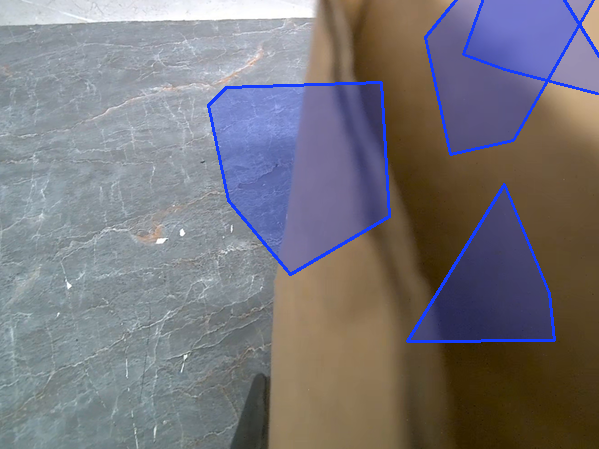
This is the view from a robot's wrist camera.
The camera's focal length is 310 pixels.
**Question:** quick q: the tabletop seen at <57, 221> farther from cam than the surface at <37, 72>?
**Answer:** no

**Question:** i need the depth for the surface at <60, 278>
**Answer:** 180 millimeters

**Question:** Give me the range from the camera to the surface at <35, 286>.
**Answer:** 177 millimeters

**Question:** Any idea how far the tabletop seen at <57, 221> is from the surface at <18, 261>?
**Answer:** 32 millimeters

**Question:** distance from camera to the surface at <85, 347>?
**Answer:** 163 millimeters

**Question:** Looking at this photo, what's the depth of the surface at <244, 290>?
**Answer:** 185 millimeters

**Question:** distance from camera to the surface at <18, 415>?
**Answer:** 145 millimeters

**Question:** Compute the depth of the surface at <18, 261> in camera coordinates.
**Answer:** 183 millimeters

